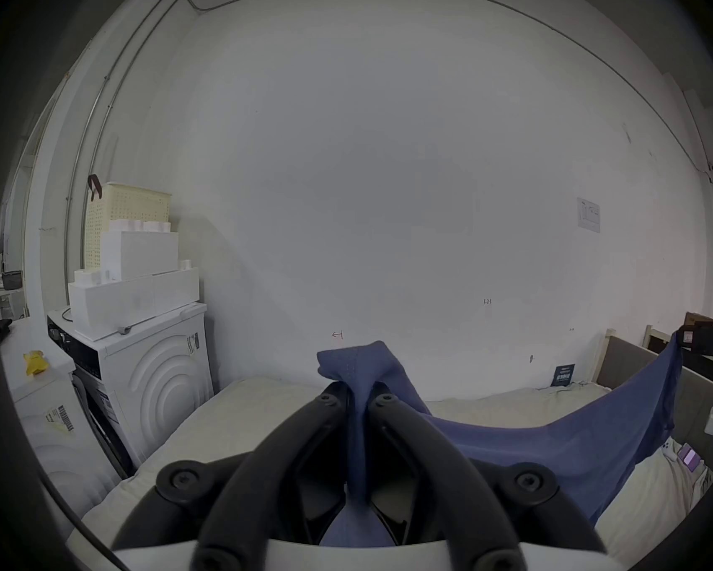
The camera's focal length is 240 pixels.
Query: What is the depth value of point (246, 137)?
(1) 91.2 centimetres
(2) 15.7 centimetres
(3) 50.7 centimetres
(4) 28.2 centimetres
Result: 1
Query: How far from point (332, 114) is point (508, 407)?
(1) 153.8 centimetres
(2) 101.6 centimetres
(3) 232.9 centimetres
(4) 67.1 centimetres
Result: 1
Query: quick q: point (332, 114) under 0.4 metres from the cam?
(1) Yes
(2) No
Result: 2
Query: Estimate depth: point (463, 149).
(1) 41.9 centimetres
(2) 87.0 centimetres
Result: 2
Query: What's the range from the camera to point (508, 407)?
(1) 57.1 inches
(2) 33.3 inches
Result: 2
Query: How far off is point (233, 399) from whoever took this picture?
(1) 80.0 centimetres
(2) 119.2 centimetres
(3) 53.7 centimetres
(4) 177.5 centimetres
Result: 1
